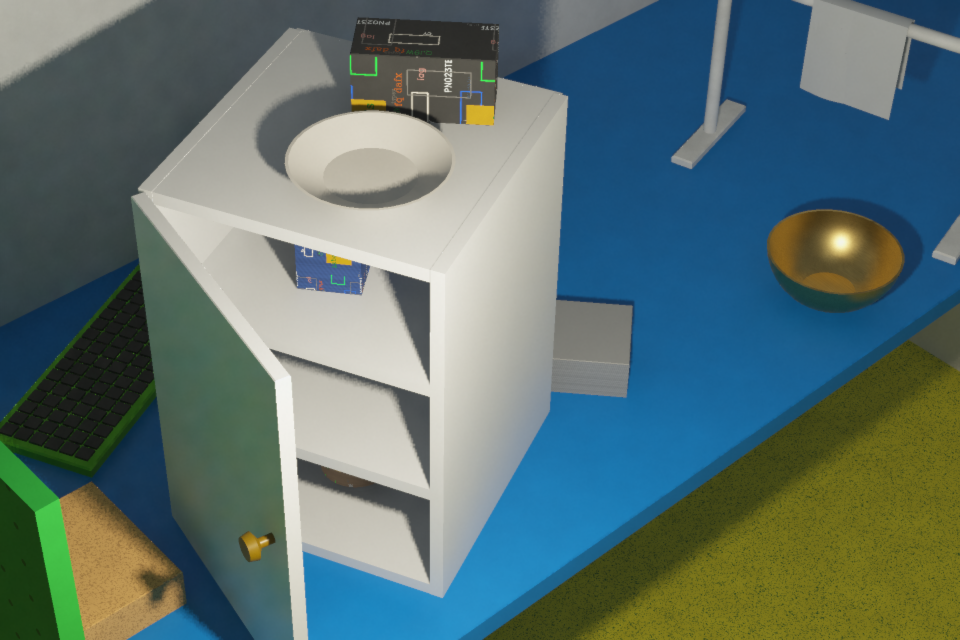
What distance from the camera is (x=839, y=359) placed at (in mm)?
2166

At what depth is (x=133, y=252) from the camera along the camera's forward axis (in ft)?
7.459

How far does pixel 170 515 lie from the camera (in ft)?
6.432

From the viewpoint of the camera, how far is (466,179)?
1.712 meters

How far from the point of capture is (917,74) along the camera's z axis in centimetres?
262.6

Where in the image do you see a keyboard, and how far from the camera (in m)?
(89,389), 2.084 m

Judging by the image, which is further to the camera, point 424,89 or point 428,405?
point 428,405

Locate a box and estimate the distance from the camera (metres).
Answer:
(591, 348), 2.096 metres

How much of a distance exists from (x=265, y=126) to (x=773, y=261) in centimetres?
70.6

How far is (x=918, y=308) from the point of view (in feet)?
7.344

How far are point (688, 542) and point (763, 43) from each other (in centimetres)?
77.6

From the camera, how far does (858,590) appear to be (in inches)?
111.32

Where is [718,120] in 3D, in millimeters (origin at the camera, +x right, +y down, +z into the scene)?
(320, -268, 2510)

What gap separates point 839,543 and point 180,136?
126.7 centimetres

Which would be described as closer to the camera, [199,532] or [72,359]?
[199,532]

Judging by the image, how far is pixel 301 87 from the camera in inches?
71.71

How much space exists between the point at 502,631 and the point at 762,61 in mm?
909

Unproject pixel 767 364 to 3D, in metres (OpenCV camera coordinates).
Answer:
(0.332, 0.051, 2.157)

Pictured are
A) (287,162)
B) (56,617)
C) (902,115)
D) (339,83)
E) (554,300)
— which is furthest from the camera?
(902,115)
